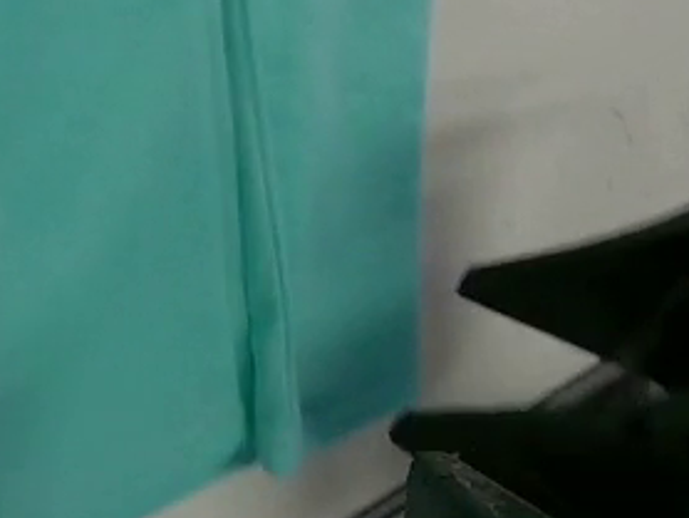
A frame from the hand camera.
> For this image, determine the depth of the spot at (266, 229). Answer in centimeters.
Looks like 32.0 centimeters.
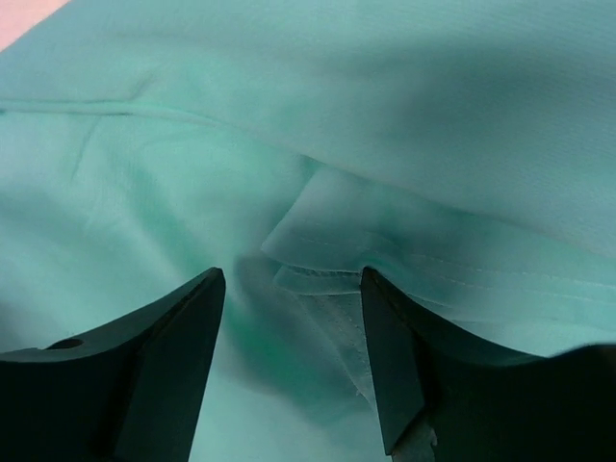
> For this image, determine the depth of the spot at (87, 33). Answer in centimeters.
Looks like 14.4 centimeters.
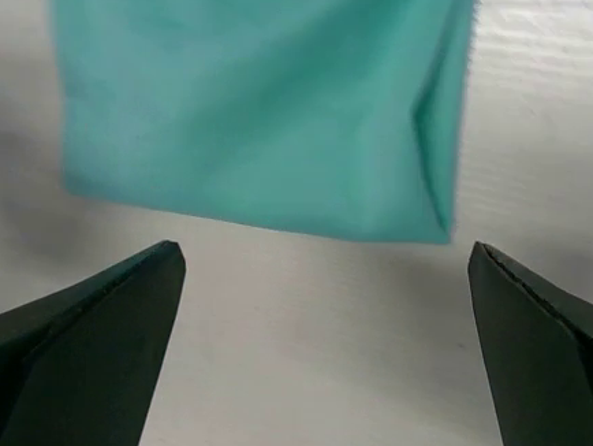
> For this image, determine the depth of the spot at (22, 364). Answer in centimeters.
Looks like 8.2 centimeters.
